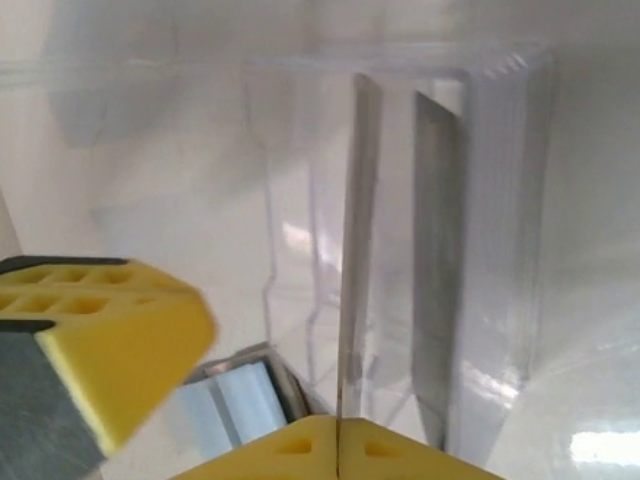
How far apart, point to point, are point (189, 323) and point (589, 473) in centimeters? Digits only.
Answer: 12.7
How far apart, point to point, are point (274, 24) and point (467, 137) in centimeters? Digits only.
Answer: 10.5
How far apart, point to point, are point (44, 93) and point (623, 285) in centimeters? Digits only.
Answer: 51.6
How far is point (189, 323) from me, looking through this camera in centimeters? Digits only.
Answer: 14.6
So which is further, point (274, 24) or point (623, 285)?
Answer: point (274, 24)
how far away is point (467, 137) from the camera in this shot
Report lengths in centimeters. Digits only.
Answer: 17.3
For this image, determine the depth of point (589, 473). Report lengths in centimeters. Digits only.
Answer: 16.9
